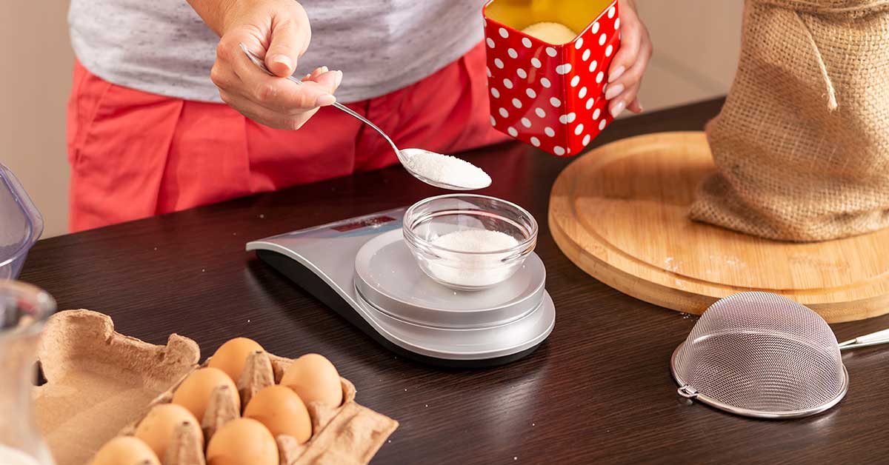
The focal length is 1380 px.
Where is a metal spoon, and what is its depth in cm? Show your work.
Location: (377, 129)
Edges: (240, 44), (481, 187)
Size in the image = √((481 - 240)² + (187 - 44)²) = 280 px
Physical size ≈ 22.0 cm
Depth = focal length × physical size / size in the image = 1380 × 22.0 / 280 = 108.4 cm
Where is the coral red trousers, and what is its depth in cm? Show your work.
Location: (241, 150)
Edges: (71, 164), (487, 111)
Size in the image = √((487 - 71)² + (164 - 111)²) = 419 px
Physical size ≈ 39.2 cm
Depth = focal length × physical size / size in the image = 1380 × 39.2 / 419 = 129.1 cm
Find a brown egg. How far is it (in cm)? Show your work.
Location: (281, 412)
Edges: (253, 395), (311, 430)
Size in the image = √((311 - 253)² + (430 - 395)²) = 68 px
Physical size ≈ 4.1 cm
Depth = focal length × physical size / size in the image = 1380 × 4.1 / 68 = 83.2 cm
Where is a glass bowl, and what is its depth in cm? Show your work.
Location: (470, 238)
Edges: (404, 233), (535, 243)
Size in the image = √((535 - 404)² + (243 - 233)²) = 131 px
Physical size ≈ 9.8 cm
Depth = focal length × physical size / size in the image = 1380 × 9.8 / 131 = 103.2 cm
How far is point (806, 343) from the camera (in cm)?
96.4
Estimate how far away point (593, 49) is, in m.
1.058
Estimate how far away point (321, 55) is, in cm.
124.9
